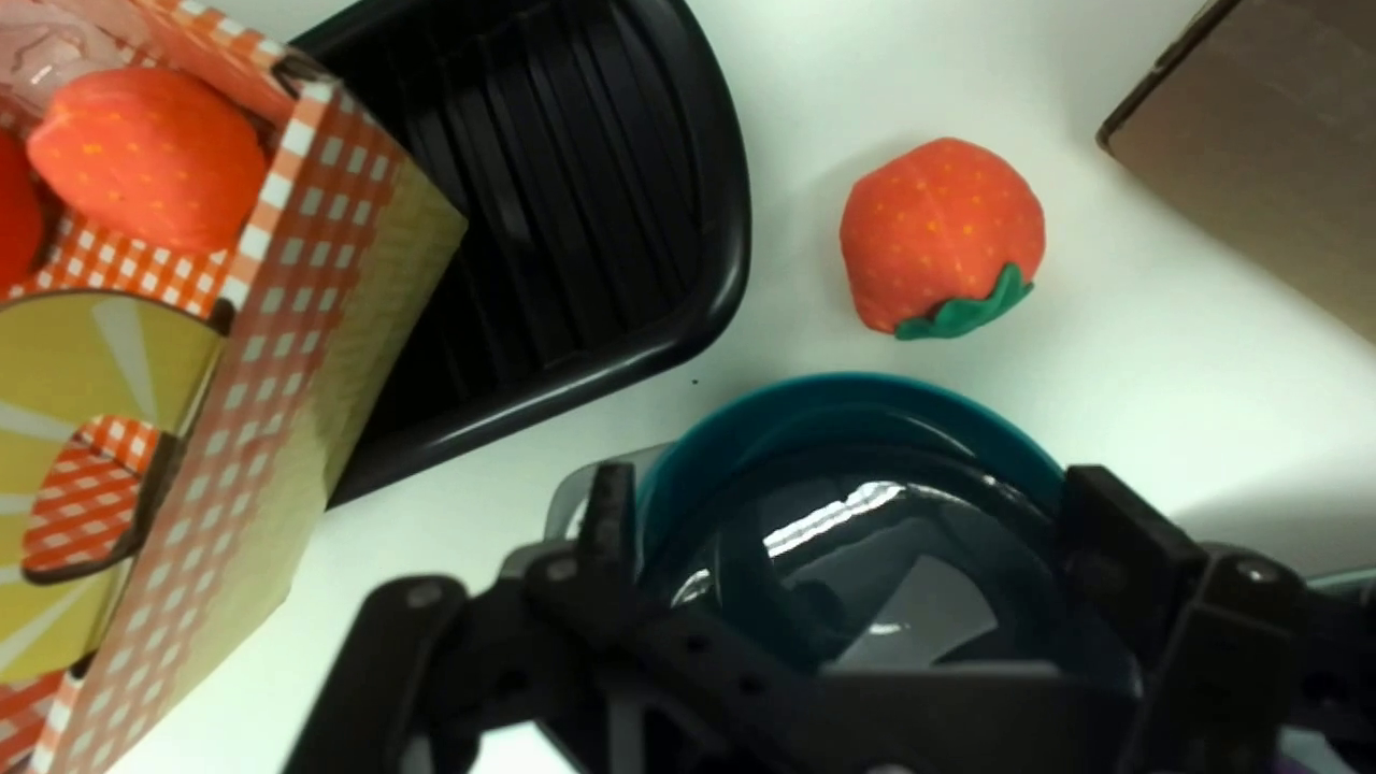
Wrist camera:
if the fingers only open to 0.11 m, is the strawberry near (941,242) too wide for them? no
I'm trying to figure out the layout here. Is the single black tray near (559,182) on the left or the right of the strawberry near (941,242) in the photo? left
